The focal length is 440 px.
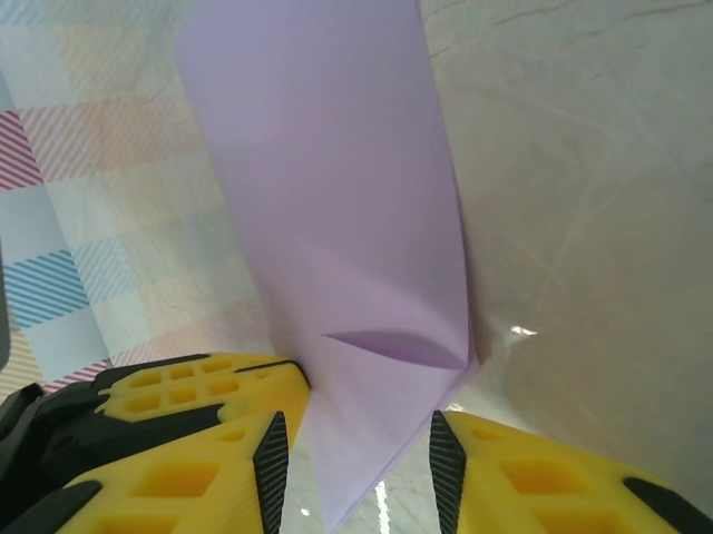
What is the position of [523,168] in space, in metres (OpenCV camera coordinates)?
(0.030, -0.017, 0.075)

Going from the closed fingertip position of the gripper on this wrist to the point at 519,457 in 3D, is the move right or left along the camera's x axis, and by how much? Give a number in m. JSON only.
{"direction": "right", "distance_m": 0.026}

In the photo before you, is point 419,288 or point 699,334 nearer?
point 699,334

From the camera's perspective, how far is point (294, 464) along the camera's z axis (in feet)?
0.67

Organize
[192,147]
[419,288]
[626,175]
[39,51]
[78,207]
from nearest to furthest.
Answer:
[626,175]
[419,288]
[192,147]
[39,51]
[78,207]

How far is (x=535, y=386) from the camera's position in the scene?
0.291 feet

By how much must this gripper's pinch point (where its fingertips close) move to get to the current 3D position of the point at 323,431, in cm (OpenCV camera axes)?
(-1.2, 2.8, 7.7)

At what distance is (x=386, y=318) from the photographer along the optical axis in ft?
0.39

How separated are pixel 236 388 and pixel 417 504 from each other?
0.07 meters

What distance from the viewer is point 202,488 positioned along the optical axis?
72 mm

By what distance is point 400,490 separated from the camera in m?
0.14

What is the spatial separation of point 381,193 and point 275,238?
5.5 centimetres

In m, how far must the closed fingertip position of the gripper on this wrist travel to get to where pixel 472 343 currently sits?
0.03

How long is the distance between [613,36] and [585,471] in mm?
62

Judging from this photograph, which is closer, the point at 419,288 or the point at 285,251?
the point at 419,288

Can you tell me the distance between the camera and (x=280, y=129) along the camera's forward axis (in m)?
0.12

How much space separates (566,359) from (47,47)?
347 millimetres

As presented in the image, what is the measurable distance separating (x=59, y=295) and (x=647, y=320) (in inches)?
25.99

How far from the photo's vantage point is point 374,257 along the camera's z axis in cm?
11.2

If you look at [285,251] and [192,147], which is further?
[192,147]

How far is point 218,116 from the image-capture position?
146 millimetres

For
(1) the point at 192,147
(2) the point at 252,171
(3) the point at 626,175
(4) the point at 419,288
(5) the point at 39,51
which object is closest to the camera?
(3) the point at 626,175

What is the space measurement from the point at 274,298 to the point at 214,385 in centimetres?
3.7

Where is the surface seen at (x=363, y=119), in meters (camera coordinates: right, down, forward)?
(0.003, -0.034, 0.099)

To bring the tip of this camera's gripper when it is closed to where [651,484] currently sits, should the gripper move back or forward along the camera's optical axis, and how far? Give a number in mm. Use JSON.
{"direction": "back", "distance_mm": 32}

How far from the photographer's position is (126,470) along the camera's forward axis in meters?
0.07

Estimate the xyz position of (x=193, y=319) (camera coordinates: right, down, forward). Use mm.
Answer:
(-89, 29, 246)
